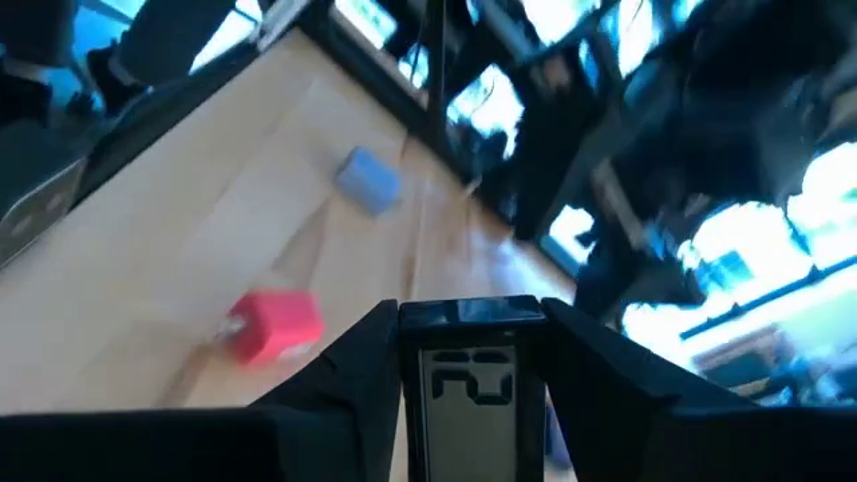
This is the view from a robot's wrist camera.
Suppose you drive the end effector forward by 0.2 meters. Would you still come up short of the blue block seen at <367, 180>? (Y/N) Y.
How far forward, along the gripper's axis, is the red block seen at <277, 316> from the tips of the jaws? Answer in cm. The red block seen at <277, 316>: 11.0 centimeters.
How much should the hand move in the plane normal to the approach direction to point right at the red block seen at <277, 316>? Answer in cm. The in-plane displacement from the gripper axis to the red block seen at <277, 316> amounts to 9.6 centimeters to the left and 6.4 centimeters down.
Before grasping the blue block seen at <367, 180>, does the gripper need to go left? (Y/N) Y.
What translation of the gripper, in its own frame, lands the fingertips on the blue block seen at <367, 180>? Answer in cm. Move the gripper 7.5 centimeters to the left, 3.2 centimeters down and 30.4 centimeters forward.
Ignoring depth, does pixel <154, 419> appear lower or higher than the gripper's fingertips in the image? Pixel <154, 419> is lower in the image.
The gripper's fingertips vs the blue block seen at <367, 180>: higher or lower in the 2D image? The gripper's fingertips are lower in the 2D image.
